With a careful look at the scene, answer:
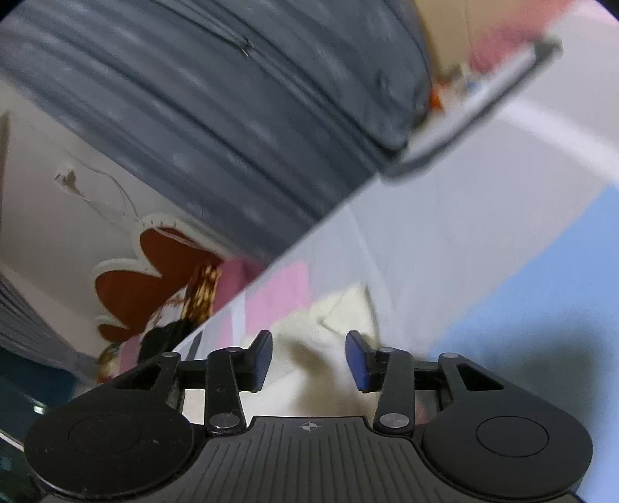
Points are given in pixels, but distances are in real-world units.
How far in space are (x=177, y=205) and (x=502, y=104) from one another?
122.4 centimetres

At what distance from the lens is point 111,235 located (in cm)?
127.1

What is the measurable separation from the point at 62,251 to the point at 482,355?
201.1 cm

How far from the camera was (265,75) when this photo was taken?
861 millimetres

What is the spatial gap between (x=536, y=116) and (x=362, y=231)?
7.30 inches

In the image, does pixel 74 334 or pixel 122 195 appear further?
pixel 74 334

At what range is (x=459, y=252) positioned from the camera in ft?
0.544

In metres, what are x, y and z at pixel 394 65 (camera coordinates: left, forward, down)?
(-0.281, 0.767, -0.695)

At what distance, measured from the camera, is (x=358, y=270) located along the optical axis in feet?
0.755

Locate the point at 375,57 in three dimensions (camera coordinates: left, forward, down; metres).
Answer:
(-0.215, 0.759, -0.717)

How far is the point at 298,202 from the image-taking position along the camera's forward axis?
3.848 ft

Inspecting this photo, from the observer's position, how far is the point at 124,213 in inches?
47.68

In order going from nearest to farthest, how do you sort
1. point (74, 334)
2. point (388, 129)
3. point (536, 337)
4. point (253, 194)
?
point (536, 337) < point (388, 129) < point (253, 194) < point (74, 334)

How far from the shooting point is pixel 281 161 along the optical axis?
1.061 meters

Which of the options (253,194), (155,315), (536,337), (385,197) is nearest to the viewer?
(536,337)

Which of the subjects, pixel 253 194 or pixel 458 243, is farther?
pixel 253 194

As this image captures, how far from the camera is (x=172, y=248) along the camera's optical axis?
1.308 metres

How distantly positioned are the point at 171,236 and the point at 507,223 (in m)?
1.379

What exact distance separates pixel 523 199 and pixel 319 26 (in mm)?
942

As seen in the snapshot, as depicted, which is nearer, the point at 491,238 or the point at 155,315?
the point at 491,238

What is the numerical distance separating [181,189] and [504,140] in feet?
3.851

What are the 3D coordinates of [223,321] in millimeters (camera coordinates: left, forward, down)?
(119, 373, 69)

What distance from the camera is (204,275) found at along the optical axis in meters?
1.289
